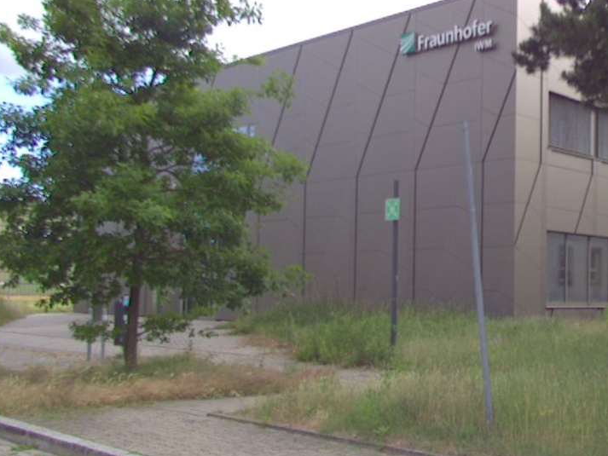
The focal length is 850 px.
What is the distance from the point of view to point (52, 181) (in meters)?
12.1

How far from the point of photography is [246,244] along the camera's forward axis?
42.0ft

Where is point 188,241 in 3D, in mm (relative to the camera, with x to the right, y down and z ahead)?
(-1622, 199, 12948)

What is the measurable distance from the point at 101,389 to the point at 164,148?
14.4 feet

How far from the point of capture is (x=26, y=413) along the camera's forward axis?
10.3m

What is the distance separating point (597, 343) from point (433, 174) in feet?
27.6

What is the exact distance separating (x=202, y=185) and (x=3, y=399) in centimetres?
384

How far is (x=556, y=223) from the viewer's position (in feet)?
79.2

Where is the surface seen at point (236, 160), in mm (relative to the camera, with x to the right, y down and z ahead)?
(-935, -972, 13131)

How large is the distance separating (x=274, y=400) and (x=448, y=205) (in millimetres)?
14406

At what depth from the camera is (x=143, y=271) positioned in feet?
43.1

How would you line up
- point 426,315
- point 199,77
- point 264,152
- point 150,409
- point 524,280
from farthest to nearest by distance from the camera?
point 524,280 > point 426,315 > point 264,152 > point 199,77 > point 150,409

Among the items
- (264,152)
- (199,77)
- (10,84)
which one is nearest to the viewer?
(10,84)

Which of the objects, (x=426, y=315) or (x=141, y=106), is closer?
(x=141, y=106)

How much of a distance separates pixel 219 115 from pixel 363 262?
1545 cm

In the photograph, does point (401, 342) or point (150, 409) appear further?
point (401, 342)

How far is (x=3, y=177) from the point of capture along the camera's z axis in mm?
12936

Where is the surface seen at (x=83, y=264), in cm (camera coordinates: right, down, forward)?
(-329, 57, 1401)

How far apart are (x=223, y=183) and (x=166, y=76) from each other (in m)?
2.18

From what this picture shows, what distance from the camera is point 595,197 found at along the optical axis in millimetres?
25592

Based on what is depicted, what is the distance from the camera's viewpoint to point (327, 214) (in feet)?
96.9

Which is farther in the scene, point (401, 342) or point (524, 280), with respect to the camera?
point (524, 280)

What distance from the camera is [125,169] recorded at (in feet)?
38.8
